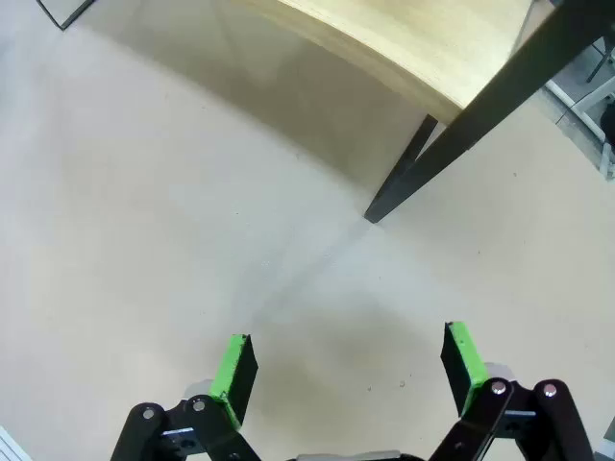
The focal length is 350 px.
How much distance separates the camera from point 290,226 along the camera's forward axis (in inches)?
9.30

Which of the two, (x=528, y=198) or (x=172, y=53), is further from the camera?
(x=172, y=53)

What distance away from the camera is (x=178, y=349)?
8.82 inches

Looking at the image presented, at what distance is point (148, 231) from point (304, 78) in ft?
0.553

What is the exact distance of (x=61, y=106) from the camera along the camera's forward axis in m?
0.270

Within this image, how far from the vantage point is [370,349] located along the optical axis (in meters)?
0.219

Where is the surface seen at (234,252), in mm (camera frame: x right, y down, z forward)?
(-44, 9, 235)

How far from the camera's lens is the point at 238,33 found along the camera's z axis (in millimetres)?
270

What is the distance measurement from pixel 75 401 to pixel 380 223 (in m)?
0.277

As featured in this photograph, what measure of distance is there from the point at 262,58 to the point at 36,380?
0.340 m

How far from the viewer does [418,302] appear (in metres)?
0.224

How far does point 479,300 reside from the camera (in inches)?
8.73

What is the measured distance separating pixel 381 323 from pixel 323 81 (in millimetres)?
187

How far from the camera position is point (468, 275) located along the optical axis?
0.740ft

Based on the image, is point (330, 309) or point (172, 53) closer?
point (330, 309)

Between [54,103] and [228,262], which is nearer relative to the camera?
[228,262]

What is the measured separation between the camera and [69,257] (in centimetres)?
24.0

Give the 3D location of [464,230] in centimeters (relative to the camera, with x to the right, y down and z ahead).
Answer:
(11.8, -0.6, 23.1)

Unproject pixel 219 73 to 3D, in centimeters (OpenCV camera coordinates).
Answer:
(-6.7, -13.8, 26.3)

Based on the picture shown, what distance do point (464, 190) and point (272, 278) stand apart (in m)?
0.153

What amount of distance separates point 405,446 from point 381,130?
22.8 cm
